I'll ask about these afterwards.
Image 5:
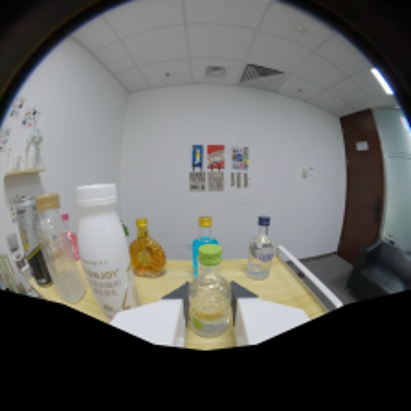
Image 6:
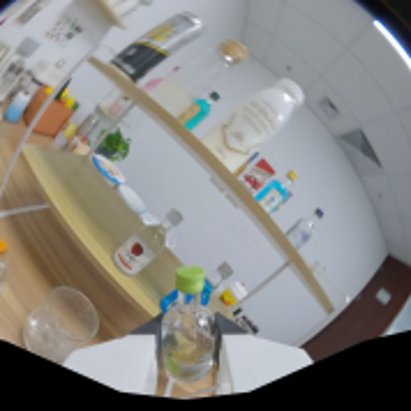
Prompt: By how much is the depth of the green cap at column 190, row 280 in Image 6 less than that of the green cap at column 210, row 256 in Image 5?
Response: 2.1 cm

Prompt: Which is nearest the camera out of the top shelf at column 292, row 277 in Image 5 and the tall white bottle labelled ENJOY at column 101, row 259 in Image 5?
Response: The tall white bottle labelled ENJOY

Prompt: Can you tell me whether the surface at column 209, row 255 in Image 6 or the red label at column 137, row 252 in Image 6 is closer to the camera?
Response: The red label at column 137, row 252 in Image 6

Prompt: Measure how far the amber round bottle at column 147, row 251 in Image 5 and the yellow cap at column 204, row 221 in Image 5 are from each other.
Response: Approx. 9.9 cm

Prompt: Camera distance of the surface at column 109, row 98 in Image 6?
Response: Approx. 122.4 cm

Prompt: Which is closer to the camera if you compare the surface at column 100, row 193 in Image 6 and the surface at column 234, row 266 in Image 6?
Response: The surface at column 100, row 193 in Image 6

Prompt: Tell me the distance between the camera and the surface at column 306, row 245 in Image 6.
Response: Approx. 204.8 cm

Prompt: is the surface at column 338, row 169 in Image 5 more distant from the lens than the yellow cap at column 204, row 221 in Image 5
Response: Yes

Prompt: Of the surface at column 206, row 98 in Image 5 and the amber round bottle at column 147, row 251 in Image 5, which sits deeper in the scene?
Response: The surface at column 206, row 98 in Image 5

